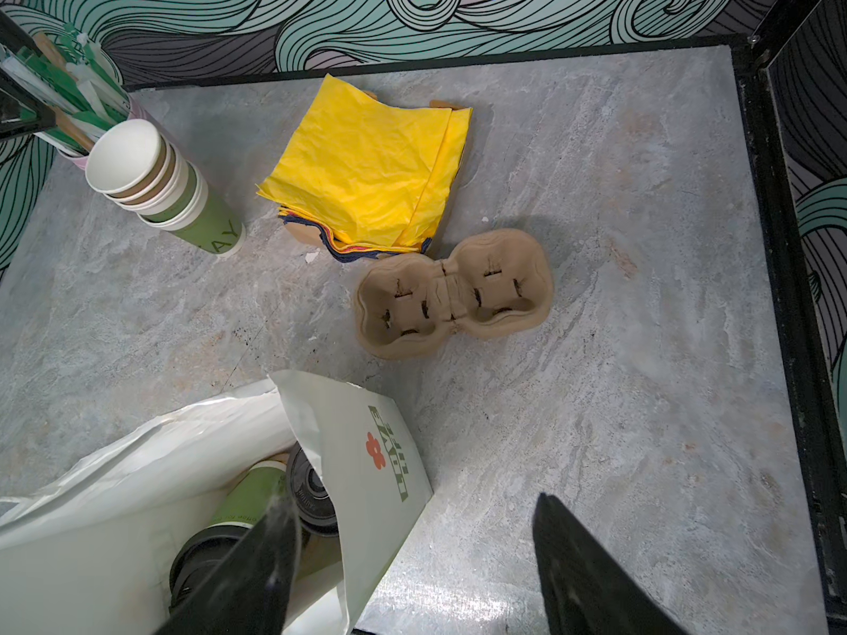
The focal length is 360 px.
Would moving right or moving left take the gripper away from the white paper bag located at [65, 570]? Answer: Right.
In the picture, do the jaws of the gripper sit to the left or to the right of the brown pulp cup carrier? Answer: Left.
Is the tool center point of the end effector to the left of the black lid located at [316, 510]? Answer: Nope.
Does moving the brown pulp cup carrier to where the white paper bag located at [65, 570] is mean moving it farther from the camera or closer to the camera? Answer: Closer.
